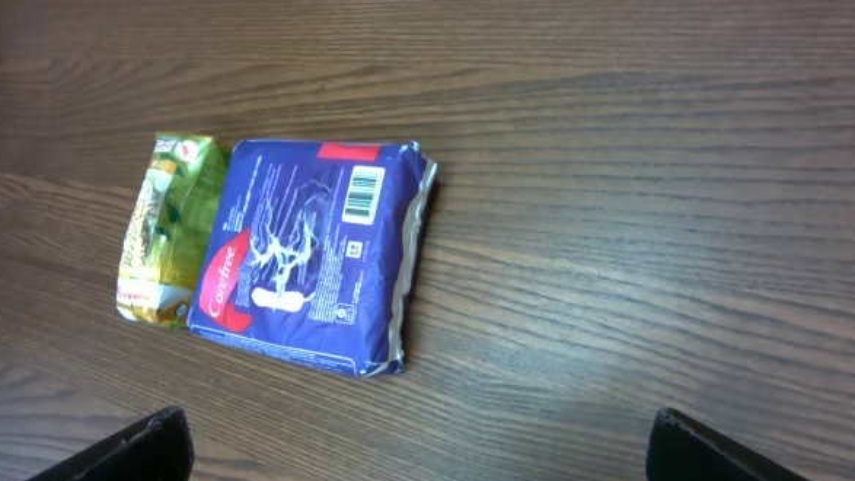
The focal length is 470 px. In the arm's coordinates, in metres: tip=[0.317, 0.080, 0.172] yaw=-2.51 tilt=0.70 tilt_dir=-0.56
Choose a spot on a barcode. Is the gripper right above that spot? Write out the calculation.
Barcode: at (364, 190)
Going straight down, the gripper lands at: (513, 389)
Error right in the picture ≈ -0.070 m
Error up in the picture ≈ 0.106 m
Picture right, in the arm's axes = (cos(yaw), sin(yaw)) = (cos(-2.51), sin(-2.51)) = (-0.807, -0.590)
Picture up, in the arm's axes = (-sin(yaw), cos(yaw)) = (0.590, -0.807)
Move = error right · picture right + error up · picture up = -0.070 · (-0.807, -0.590) + 0.106 · (0.590, -0.807) = (0.119, -0.044) m
Target = tip + move = (0.317, 0.080) + (0.119, -0.044) = (0.436, 0.036) m
Length of the move = √(0.119² + (-0.044)²) = 0.127 m
Lined up (within 0.02 m)? 0.127 ≥ 0.02, so no
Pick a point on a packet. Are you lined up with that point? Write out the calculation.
Packet: at (312, 249)
Going straight down, the gripper lands at: (513, 389)
Error right in the picture ≈ -0.099 m
Error up in the picture ≈ 0.073 m
Picture right, in the arm's axes = (cos(yaw), sin(yaw)) = (cos(-2.51), sin(-2.51)) = (-0.807, -0.590)
Picture up, in the arm's axes = (-sin(yaw), cos(yaw)) = (0.590, -0.807)
Move = error right · picture right + error up · picture up = -0.099 · (-0.807, -0.590) + 0.073 · (0.590, -0.807) = (0.123, -0.001) m
Target = tip + move = (0.317, 0.080) + (0.123, -0.001) = (0.440, 0.079) m
Length of the move = √(0.123² + (-0.001)²) = 0.123 m
Lined up (within 0.02 m)? 0.123 ≥ 0.02, so no
